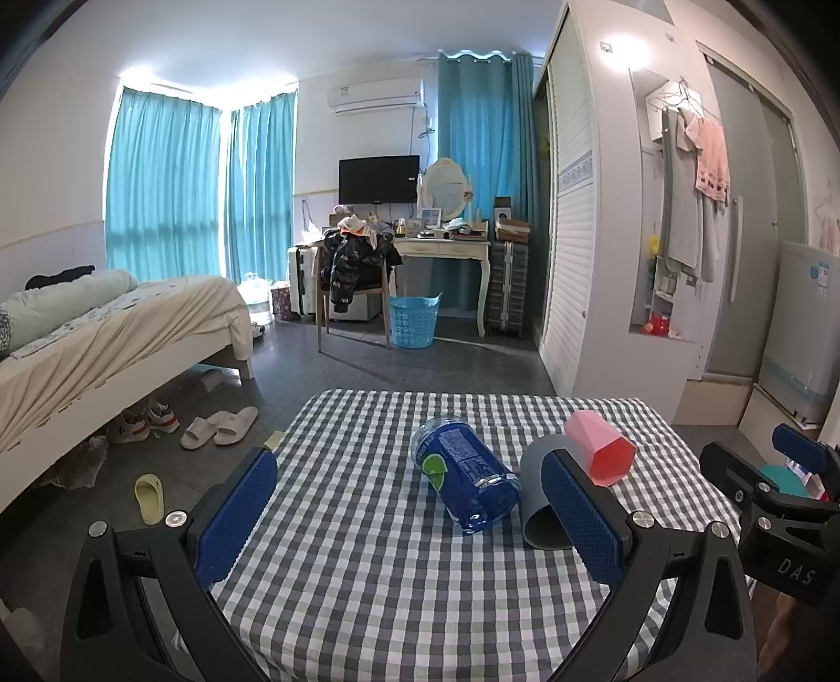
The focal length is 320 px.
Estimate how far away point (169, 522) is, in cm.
5.7
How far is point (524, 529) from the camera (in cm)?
24.2
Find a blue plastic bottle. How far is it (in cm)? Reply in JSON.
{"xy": [476, 489], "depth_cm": 24.5}
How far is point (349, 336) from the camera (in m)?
2.420
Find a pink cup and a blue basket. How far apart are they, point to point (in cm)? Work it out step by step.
Pink cup: pixel (608, 453), depth ≈ 29.3 cm
Blue basket: pixel (412, 316), depth ≈ 213.0 cm
Difference in the image plane ≈ 43.3 cm
Depth difference = 213.0 - 29.3 = 183.7 cm
Total distance = √(difference in the image plane² + depth difference²) = √(43.3² + 183.7²) = 188.7 cm
